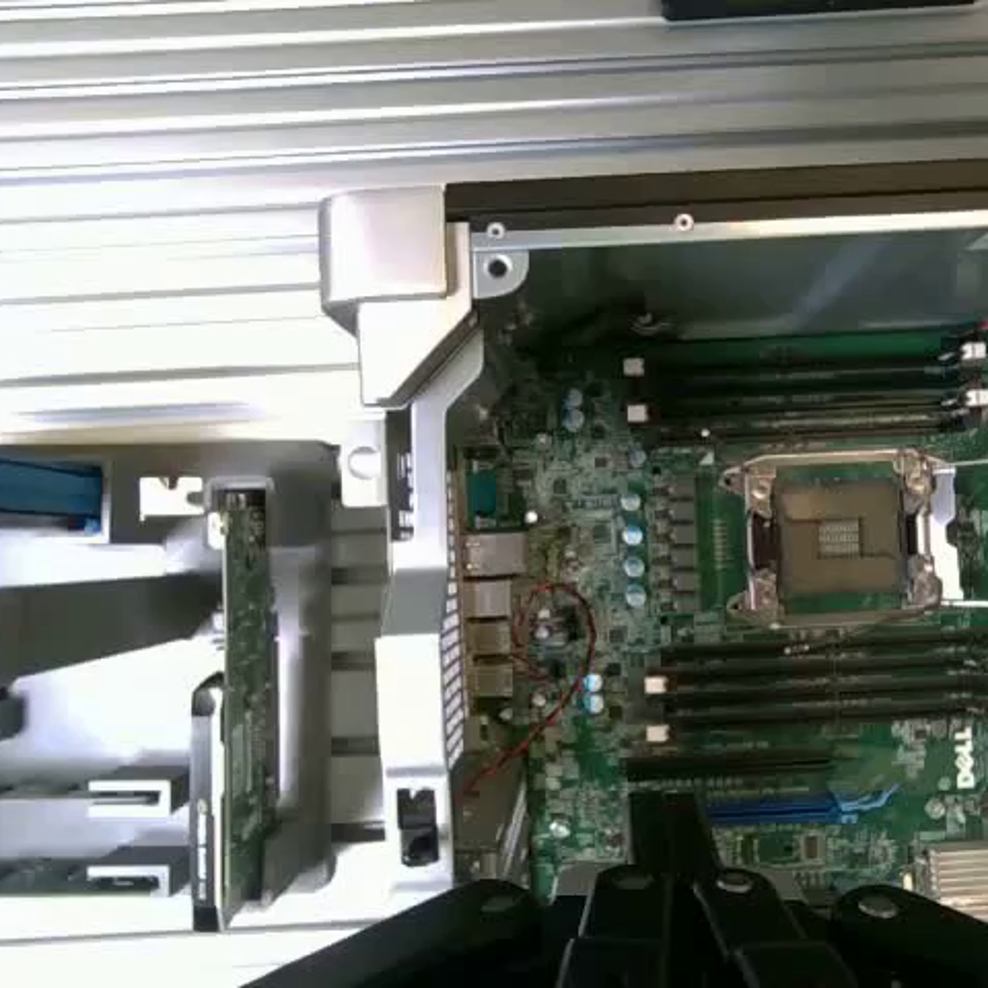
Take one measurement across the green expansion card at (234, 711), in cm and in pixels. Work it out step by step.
Actual span ≈ 16.2 cm
Endpoints: (234, 490), (234, 914)
Apparent span = 914 - 490 = 424 px
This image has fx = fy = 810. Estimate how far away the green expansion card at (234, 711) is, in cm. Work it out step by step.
Depth = focal length · actual span / apparent span = 810 · 16.2 / 424 = 30.9 cm
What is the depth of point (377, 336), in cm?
21.8
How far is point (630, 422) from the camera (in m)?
0.353
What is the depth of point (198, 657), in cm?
37.1
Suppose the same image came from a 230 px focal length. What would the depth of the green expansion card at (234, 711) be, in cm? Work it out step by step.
Depth = focal length · actual span / apparent span = 230 · 16.2 / 424 = 8.8 cm
